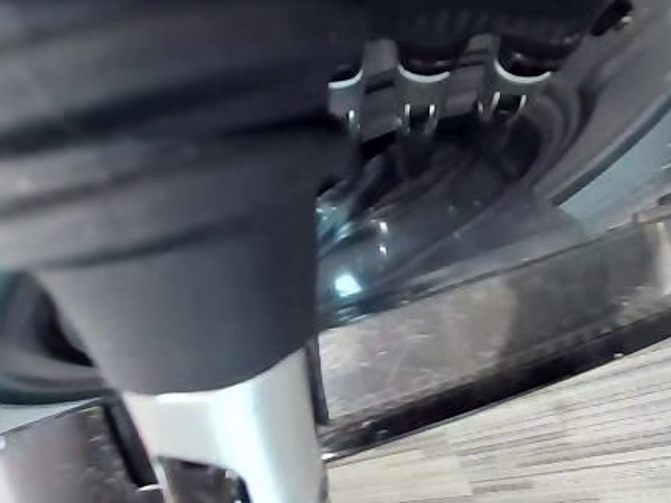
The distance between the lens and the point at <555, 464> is 67 centimeters.
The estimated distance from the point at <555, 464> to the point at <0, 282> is 75 centimeters.
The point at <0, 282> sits 10 centimeters from the camera.
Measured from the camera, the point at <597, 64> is 13 centimeters away.
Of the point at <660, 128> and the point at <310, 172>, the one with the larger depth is the point at <660, 128>.
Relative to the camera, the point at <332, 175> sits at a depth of 6 centimeters.
